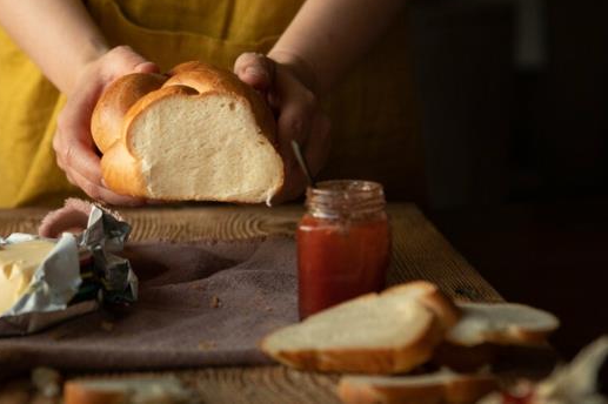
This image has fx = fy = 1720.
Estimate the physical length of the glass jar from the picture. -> 9.4 centimeters
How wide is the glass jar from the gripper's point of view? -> 6.7 centimeters
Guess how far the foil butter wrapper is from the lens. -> 119.0 centimeters
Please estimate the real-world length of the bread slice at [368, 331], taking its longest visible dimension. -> 12.6 centimeters
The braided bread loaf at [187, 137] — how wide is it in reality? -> 14.2 centimeters
